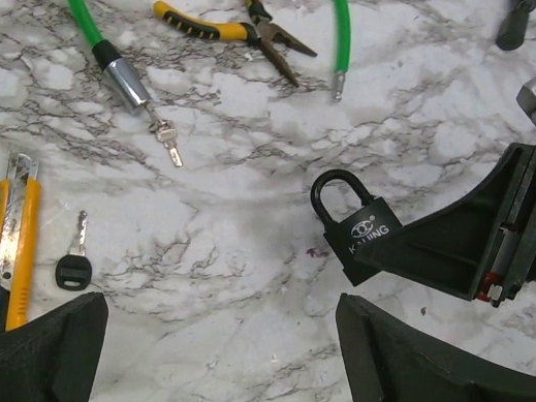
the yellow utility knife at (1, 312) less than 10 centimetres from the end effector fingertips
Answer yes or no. No
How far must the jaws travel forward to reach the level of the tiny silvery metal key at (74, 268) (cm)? 11 centimetres
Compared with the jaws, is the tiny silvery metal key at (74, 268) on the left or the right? Left
